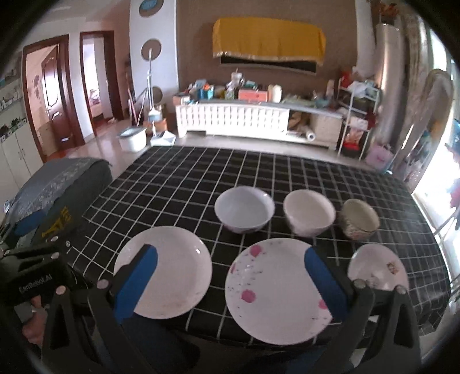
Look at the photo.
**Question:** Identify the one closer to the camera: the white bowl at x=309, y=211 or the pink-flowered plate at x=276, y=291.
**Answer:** pink-flowered plate

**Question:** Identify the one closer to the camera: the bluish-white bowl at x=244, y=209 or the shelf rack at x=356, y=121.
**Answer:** bluish-white bowl

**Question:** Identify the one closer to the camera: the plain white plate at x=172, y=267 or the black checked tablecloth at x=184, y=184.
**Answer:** plain white plate

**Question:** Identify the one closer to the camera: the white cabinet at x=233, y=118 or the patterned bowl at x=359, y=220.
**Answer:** patterned bowl

